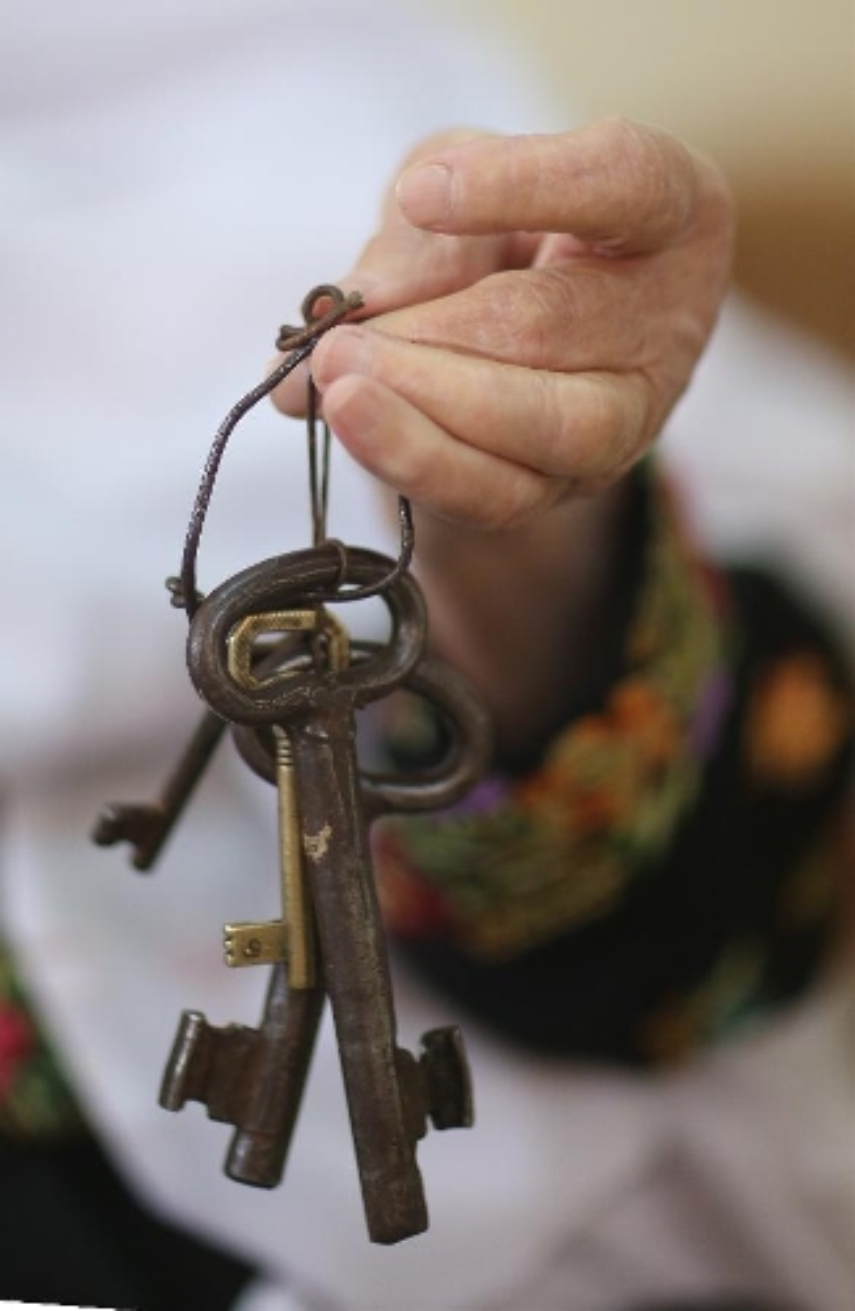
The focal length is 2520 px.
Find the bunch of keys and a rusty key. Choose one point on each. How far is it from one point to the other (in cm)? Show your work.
Bunch of keys: at (321, 837), depth ≈ 48.6 cm
Rusty key: at (347, 858), depth ≈ 48.7 cm
Offset in the image plane ≈ 0.7 cm
Depth offset = 48.7 - 48.6 = 0.1 cm
Distance = √(offset in the image plane² + depth offset²) = √(0.7² + 0.1²) = 0.7 cm
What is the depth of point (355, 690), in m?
0.49
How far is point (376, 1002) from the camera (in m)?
0.49
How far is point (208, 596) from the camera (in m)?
0.48
